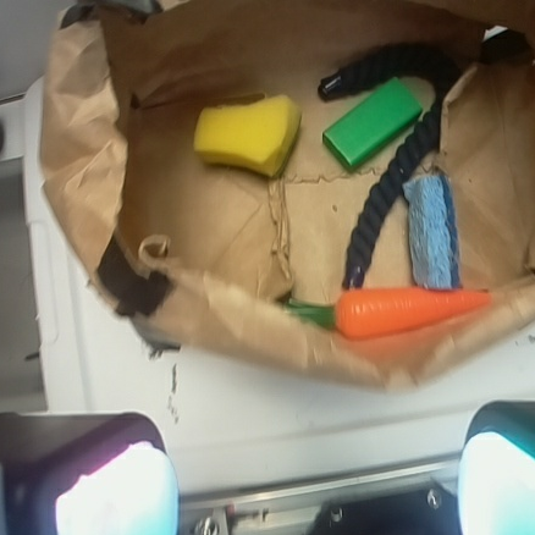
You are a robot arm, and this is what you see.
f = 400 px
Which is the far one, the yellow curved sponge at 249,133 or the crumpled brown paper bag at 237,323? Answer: The yellow curved sponge.
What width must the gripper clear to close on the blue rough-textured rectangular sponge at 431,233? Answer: Around 2.8 centimetres.
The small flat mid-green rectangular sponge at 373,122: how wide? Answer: Around 3.1 centimetres.
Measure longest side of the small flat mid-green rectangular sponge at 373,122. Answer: Around 6.5 centimetres.
